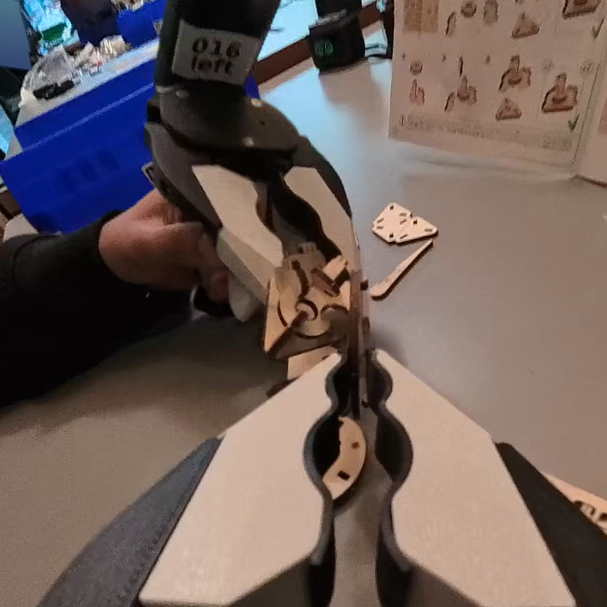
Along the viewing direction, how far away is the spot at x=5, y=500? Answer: About 28.0 cm.
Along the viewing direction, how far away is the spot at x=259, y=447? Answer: About 9.0 cm.
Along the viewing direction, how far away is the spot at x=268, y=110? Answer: About 28.5 cm.
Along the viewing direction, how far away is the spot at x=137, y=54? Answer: About 175.8 cm.
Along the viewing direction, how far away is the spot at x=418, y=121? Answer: About 40.6 cm.
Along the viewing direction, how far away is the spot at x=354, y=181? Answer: About 43.6 cm.
